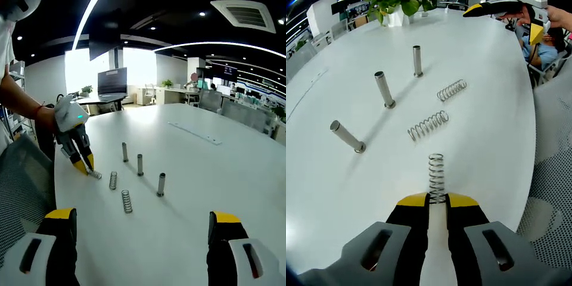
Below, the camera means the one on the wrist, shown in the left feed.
[request] depth of the spot at pixel (172,104) relative to the spot at pixel (116,147), how much more
[reply] 74.4 cm
[request] depth of the spot at pixel (198,74) relative to the pins at (140,165), how much more
[reply] 307.7 cm
[request] depth of the spot at pixel (192,130) relative to the spot at pixel (157,172), how much more
[reply] 27.1 cm
[request] depth of the spot at pixel (132,74) relative to the spot at pixel (60,75), how much more
[reply] 137.9 cm
[request] Based on this photo, what's the distance between the pins at (140,165) and the spot at pixel (60,75)?
[reply] 416.8 cm
[request] how far between the spot at pixel (172,104) and the spot at pixel (198,74)
[reply] 323.6 cm
